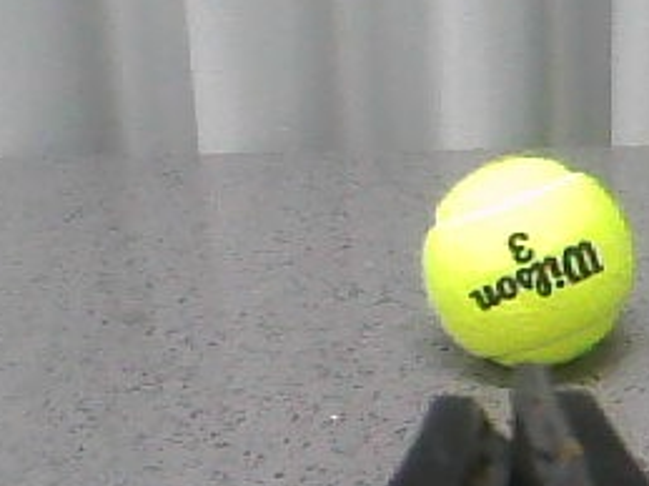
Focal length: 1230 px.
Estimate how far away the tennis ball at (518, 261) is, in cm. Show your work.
Actual size ≈ 6.8 cm
Endpoints: (422, 261), (635, 261)
Size in pixels = 635 - 422 = 213 px
Distance = focal length × actual size / size in pixels = 1230 × 6.8 / 213 = 39.3 cm
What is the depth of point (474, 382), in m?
0.396
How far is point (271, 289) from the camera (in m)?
0.480
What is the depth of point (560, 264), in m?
0.373
